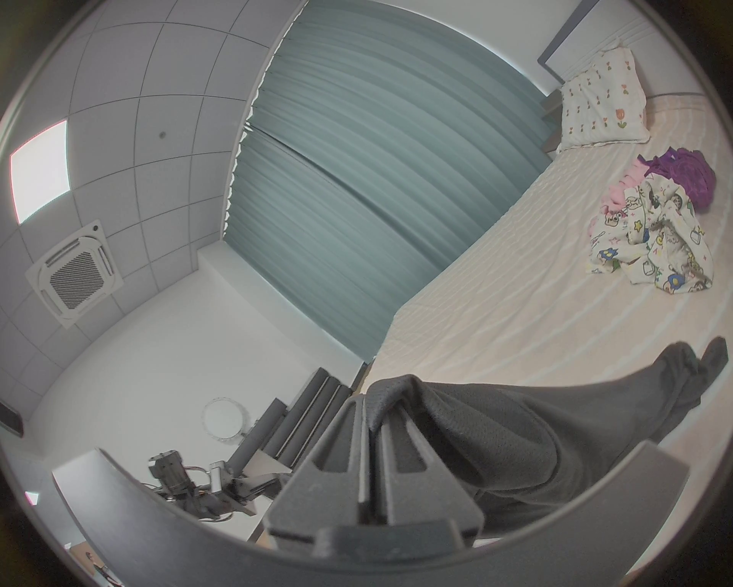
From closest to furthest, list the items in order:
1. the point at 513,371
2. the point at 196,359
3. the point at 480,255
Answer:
the point at 513,371, the point at 480,255, the point at 196,359

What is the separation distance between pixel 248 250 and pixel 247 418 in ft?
7.069

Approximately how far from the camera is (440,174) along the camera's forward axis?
129.5cm

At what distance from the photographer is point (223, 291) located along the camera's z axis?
244.3cm

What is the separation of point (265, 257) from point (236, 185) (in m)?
1.011

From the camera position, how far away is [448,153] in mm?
1195

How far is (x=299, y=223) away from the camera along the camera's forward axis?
6.490 feet

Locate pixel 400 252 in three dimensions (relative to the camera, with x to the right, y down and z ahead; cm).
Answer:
(30.9, -37.2, 173.8)

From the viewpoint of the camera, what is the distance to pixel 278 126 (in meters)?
1.473

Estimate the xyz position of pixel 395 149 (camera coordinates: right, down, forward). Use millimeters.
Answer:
(224, -1108, 1306)

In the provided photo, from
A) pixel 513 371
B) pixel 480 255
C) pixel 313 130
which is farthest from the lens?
pixel 313 130

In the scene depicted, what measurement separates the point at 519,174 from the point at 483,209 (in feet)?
1.254

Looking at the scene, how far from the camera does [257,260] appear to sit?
99.24 inches

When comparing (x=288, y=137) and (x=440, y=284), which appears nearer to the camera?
(x=440, y=284)

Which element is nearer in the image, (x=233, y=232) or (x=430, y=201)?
(x=430, y=201)

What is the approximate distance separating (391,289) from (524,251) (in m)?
1.423

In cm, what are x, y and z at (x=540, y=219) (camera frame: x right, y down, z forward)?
(70.6, -30.1, 60.7)

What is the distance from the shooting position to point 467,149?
44.39 inches

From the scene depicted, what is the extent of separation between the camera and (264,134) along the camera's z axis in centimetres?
155.4

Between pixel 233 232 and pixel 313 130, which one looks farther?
pixel 233 232

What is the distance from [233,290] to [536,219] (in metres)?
3.005

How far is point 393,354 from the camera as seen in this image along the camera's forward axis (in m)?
1.065

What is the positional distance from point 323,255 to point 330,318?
0.871 m
